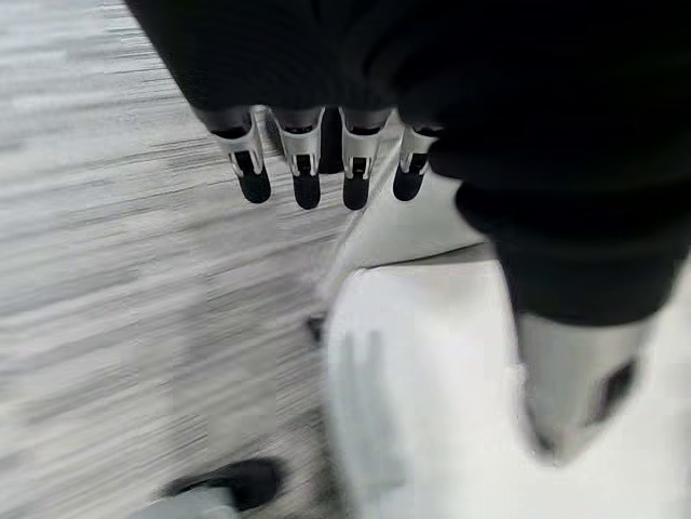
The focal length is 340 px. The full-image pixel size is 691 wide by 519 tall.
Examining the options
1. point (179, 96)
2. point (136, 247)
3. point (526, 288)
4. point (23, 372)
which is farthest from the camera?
point (179, 96)

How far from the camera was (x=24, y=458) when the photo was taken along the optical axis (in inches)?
17.46

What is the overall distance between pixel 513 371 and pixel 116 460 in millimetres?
532

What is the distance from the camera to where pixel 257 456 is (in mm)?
520

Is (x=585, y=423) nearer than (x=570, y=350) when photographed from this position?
No

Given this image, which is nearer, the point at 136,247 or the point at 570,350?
the point at 570,350

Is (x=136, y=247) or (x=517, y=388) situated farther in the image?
(x=136, y=247)

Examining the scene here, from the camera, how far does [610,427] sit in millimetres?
256

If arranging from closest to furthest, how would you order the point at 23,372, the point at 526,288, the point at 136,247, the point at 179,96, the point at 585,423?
the point at 526,288 → the point at 585,423 → the point at 23,372 → the point at 136,247 → the point at 179,96

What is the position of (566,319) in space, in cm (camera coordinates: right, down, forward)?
(4.4, 0.8, 7.0)

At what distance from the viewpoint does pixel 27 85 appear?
2.137 ft

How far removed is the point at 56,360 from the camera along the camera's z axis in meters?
0.49

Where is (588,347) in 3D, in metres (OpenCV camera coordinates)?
(0.051, 0.015, 0.074)

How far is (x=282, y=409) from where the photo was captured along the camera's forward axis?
0.55 m

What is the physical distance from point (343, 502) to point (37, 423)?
1.476 feet

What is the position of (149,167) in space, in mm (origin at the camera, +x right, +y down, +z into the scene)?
(-390, -214, 654)

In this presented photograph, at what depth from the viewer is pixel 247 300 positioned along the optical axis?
60.4 cm

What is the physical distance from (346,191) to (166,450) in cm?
49.2

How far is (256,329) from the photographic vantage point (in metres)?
0.59

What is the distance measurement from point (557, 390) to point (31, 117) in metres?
0.91

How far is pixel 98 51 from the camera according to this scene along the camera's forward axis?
723 millimetres

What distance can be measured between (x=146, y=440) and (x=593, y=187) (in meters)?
0.60

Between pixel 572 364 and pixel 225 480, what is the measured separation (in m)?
0.55
